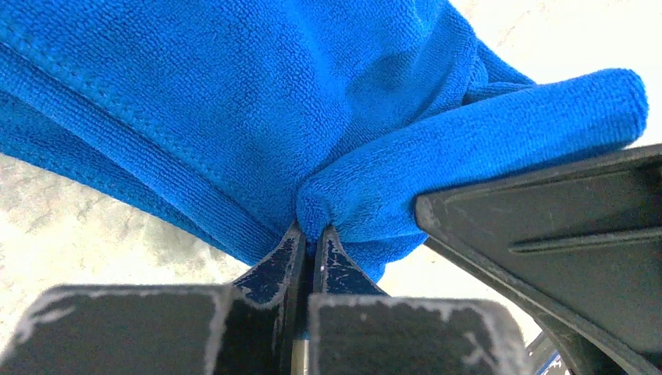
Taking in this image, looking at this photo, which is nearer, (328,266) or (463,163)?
(328,266)

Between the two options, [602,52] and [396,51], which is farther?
[602,52]

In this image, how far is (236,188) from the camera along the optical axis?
12.7 centimetres

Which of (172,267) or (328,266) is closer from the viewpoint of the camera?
(328,266)

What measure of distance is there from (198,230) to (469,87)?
0.427 feet

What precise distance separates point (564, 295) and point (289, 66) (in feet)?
0.39

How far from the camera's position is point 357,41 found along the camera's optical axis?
13.3 centimetres

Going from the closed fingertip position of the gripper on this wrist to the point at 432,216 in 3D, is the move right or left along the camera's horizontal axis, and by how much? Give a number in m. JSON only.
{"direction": "right", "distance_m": 0.043}

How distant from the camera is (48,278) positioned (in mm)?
120

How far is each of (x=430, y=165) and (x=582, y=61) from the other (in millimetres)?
203

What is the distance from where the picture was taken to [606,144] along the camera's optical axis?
0.11 metres

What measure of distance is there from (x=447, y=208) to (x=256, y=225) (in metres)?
0.07

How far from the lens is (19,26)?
0.09 metres

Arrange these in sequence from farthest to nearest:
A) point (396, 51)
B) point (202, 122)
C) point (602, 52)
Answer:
point (602, 52) → point (396, 51) → point (202, 122)

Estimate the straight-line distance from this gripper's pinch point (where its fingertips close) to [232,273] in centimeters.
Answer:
4.5

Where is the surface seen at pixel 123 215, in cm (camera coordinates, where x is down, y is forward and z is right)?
(1.0, 12.6, -7.8)

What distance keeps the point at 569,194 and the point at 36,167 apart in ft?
0.57

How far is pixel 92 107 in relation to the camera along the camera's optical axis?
0.336ft

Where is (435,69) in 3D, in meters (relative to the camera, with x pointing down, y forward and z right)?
(-0.052, 0.145, 0.045)

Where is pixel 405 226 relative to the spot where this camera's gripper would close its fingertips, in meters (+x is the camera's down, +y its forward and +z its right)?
(-0.003, -0.015, 0.036)

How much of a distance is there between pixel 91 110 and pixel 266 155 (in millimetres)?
57

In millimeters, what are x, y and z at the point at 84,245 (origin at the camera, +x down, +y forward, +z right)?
(21, 122, -90)

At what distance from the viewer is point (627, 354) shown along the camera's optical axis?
92mm

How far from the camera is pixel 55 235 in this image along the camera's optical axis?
11.7 centimetres

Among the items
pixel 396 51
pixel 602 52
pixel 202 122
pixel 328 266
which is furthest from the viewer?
pixel 602 52

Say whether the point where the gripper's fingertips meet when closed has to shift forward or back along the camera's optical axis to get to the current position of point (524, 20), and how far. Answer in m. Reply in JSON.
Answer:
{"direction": "forward", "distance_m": 0.049}

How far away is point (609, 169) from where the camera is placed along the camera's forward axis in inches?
4.03
